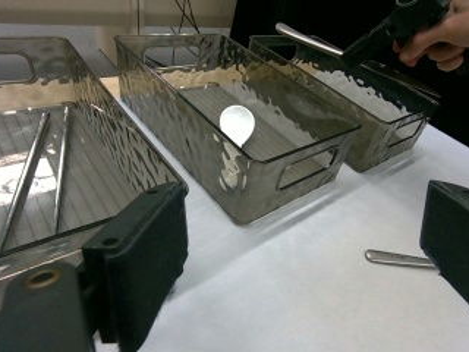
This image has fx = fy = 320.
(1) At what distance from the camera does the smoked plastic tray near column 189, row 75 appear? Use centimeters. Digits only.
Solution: 45.8
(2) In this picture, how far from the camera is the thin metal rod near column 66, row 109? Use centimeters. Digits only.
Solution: 35.0
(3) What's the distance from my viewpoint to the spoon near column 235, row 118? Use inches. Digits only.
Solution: 15.4
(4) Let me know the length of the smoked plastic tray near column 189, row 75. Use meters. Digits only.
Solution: 0.273
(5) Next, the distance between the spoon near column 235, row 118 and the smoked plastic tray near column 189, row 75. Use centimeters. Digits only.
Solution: 12.4
